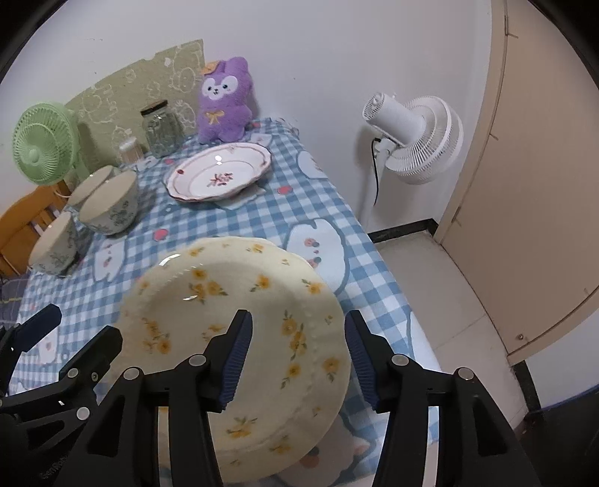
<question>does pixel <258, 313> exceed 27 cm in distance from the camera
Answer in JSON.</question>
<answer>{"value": false}</answer>
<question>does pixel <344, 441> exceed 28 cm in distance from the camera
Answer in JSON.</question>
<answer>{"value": false}</answer>
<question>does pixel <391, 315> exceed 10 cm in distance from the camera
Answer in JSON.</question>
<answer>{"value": true}</answer>
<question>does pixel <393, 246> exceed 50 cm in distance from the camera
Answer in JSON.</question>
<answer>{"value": true}</answer>
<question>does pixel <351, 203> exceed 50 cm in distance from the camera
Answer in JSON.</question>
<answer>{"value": true}</answer>
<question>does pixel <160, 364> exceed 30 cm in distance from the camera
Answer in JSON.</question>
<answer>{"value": false}</answer>
